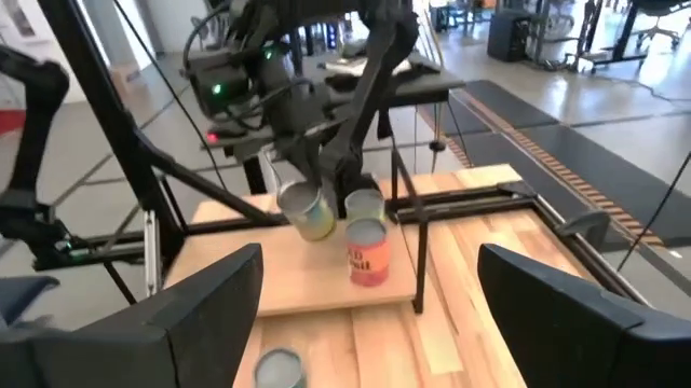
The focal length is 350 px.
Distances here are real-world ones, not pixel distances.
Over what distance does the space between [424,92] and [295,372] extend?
2.765 feet

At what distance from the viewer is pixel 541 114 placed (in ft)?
10.804

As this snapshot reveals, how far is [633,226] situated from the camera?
1.917 metres

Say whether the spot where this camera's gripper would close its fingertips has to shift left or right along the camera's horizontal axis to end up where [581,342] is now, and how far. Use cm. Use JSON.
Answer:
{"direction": "right", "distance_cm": 3.6}

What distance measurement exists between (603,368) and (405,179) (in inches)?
17.96

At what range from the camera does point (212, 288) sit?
74mm

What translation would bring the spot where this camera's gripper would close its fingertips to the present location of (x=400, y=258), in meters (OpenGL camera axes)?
(0.084, -0.080, -0.462)

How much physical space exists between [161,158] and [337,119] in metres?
0.308

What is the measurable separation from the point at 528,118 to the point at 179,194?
3395mm

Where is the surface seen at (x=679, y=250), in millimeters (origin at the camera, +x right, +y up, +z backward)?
(1696, -267, -1747)

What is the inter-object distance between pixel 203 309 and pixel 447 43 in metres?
6.171

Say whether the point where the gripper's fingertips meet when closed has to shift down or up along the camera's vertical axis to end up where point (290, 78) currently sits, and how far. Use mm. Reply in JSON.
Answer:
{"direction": "up", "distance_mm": 181}

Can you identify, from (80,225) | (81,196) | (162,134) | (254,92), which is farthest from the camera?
(162,134)

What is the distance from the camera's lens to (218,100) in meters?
0.461

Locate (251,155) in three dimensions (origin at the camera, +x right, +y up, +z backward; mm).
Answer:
(-126, 58, -485)

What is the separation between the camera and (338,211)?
674 mm

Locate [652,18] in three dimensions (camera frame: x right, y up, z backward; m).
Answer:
(3.704, 2.133, -4.154)

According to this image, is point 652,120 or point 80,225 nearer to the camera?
point 80,225

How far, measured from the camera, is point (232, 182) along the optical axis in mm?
2460

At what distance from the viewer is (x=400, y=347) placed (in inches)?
19.26

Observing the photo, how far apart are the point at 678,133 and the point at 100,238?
3829mm

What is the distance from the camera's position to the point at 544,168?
2501mm

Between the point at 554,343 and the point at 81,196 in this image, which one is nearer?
the point at 554,343

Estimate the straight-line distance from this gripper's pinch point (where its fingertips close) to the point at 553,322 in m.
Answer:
0.050

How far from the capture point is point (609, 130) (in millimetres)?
2896

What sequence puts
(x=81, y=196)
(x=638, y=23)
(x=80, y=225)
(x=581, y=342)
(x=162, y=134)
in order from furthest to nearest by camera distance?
(x=638, y=23) → (x=162, y=134) → (x=81, y=196) → (x=80, y=225) → (x=581, y=342)

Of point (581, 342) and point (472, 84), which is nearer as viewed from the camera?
point (581, 342)
